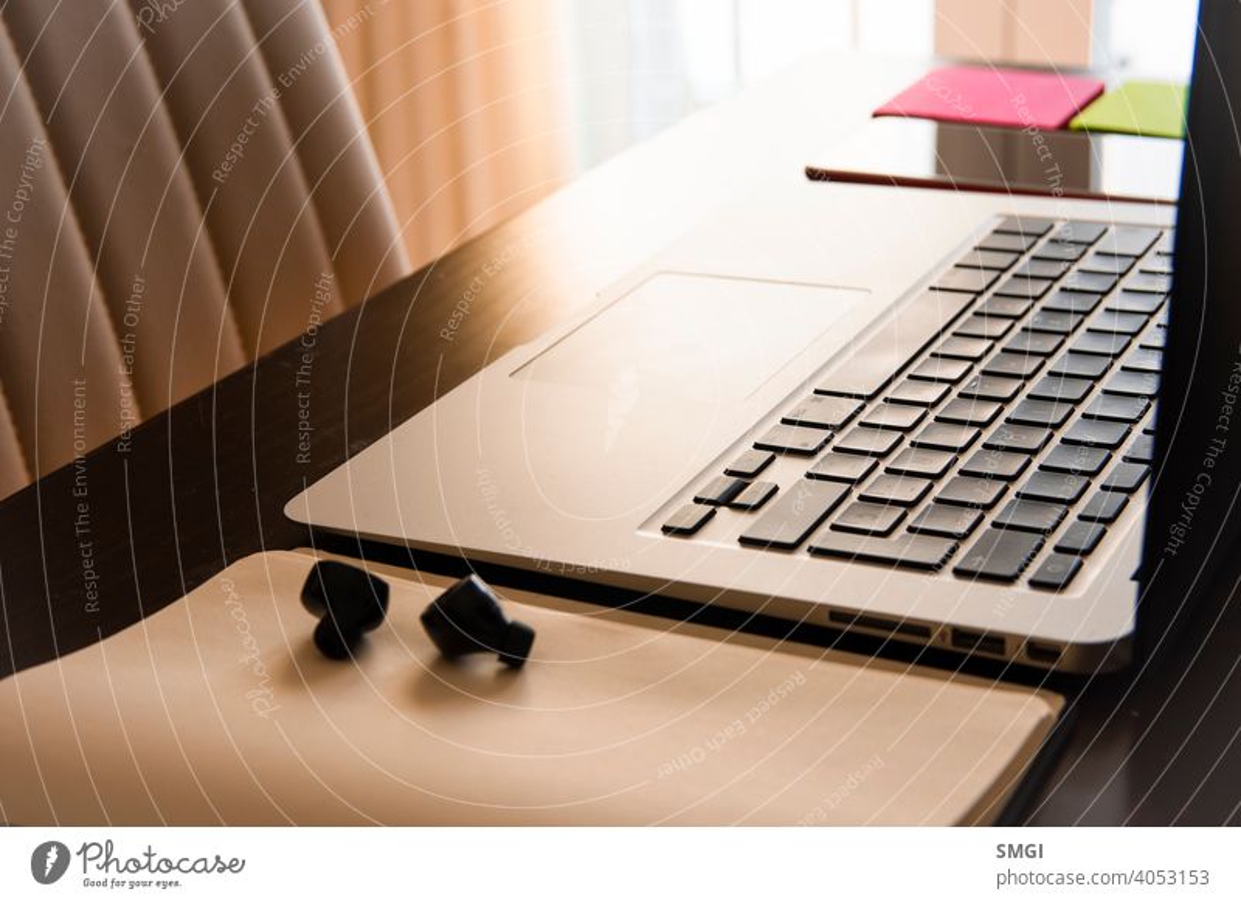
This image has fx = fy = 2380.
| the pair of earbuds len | 59 millimeters |
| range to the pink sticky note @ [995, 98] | 965 millimeters |
